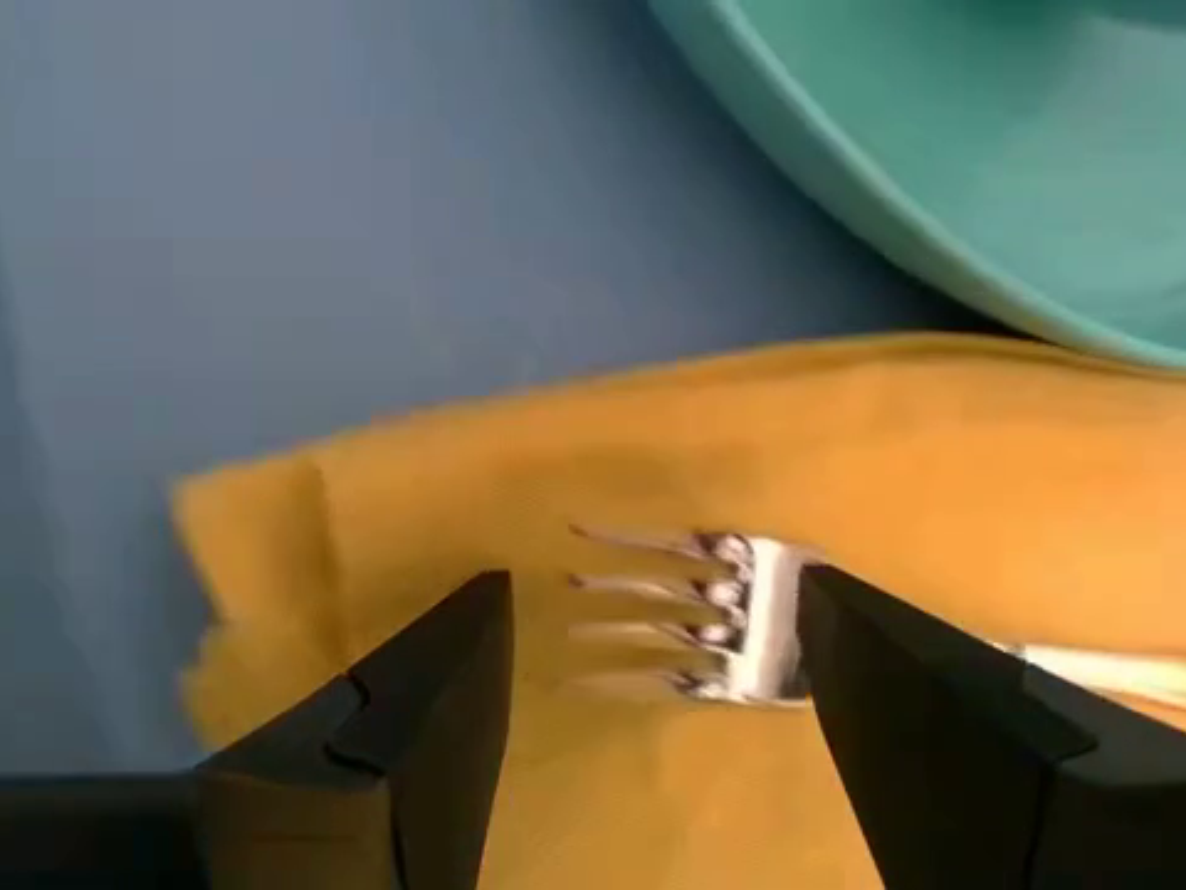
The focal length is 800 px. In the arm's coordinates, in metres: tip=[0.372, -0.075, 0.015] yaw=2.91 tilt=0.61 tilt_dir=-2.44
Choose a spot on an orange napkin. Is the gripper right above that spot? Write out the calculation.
Orange napkin: pixel (1093, 503)
Going straight down, the gripper lands at: (637, 592)
Error right in the image: about 0.093 m
Error up in the image: about 0.015 m
Image right, in the arm's axes = (cos(yaw), sin(yaw)) = (cos(2.91), sin(2.91)) = (-0.973, 0.230)
Image up, in the arm's axes = (-sin(yaw), cos(yaw)) = (-0.230, -0.973)
Move = error right * image right + error up * image up = 0.093 * (-0.973, 0.230) + 0.015 * (-0.230, -0.973) = (-0.094, 0.007) m
Target = tip + move = (0.372, -0.075) + (-0.094, 0.007) = (0.278, -0.068) m
Length of the move = sqrt((-0.094)^2 + 0.007^2) = 0.094 m
Lined up (within 0.02 m)? 0.094 >= 0.02, so no
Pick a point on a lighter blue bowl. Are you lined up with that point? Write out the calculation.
Lighter blue bowl: pixel (1088, 161)
Going straight down, the gripper lands at: (637, 592)
Error right in the image: about 0.101 m
Error up in the image: about 0.083 m
Image right, in the arm's axes = (cos(yaw), sin(yaw)) = (cos(2.91), sin(2.91)) = (-0.973, 0.230)
Image up, in the arm's axes = (-sin(yaw), cos(yaw)) = (-0.230, -0.973)
Move = error right * image right + error up * image up = 0.101 * (-0.973, 0.230) + 0.083 * (-0.230, -0.973) = (-0.117, -0.058) m
Target = tip + move = (0.372, -0.075) + (-0.117, -0.058) = (0.255, -0.133) m
Length of the move = sqrt((-0.117)^2 + (-0.058)^2) = 0.131 m
Lined up (within 0.02 m)? 0.131 >= 0.02, so no
